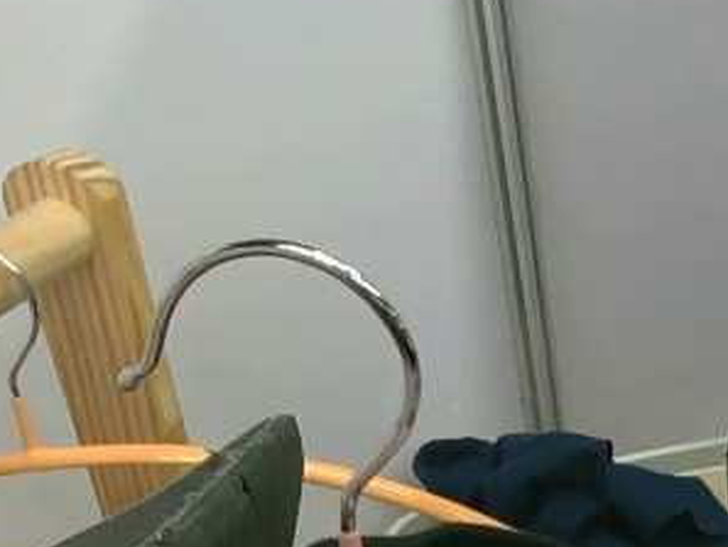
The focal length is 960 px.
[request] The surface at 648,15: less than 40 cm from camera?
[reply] no
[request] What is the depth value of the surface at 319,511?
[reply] I'd say 77.8 cm.
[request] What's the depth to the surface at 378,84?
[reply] The surface at 378,84 sits about 79.3 cm away.
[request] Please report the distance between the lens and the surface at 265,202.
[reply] I'd estimate 71.9 cm.
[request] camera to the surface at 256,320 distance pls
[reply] 72.0 cm from the camera.
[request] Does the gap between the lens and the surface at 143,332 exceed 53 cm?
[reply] no
